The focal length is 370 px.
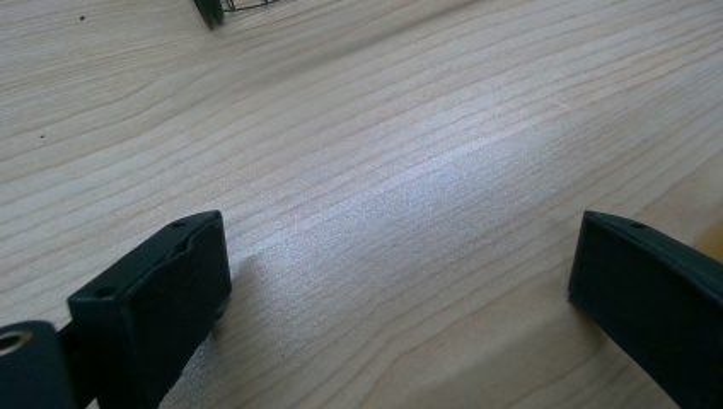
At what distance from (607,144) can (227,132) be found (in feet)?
0.41

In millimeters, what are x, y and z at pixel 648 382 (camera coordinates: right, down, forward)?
(69, 42, 88)

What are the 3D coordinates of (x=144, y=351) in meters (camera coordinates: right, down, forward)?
(-0.036, 0.024, 0.060)

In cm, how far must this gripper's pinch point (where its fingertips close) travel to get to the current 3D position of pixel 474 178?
3.0

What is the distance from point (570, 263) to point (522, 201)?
0.02 metres

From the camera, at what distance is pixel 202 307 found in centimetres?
7.6

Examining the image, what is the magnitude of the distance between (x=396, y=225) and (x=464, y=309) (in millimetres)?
29

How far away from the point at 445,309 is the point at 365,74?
0.09 meters

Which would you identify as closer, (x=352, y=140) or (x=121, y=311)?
(x=121, y=311)

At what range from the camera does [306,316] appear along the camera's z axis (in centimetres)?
9.5

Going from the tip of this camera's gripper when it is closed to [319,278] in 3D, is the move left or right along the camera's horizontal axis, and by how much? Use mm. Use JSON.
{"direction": "left", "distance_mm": 21}

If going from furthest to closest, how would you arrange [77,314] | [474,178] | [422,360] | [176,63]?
1. [176,63]
2. [474,178]
3. [422,360]
4. [77,314]

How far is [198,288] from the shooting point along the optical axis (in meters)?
0.07

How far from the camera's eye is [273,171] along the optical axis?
115mm

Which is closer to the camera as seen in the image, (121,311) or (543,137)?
(121,311)

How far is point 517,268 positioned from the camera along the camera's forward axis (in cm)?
10.1

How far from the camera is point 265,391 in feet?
0.29

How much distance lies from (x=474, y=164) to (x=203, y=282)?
0.275 feet

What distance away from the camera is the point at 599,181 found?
113 millimetres

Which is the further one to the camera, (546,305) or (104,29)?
(104,29)

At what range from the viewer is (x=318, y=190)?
11.2 centimetres

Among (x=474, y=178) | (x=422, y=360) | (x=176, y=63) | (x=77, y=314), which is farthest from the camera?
(x=176, y=63)

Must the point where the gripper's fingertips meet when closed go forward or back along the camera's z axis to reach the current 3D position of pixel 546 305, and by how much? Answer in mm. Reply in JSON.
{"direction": "back", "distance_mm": 18}

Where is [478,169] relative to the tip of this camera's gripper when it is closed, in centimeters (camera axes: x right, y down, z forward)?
(2.7, -1.8, 0.2)

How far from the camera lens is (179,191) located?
0.367ft

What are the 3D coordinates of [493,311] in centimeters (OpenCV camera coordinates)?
(3.4, 2.7, 9.5)

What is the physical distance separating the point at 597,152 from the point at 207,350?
128 mm
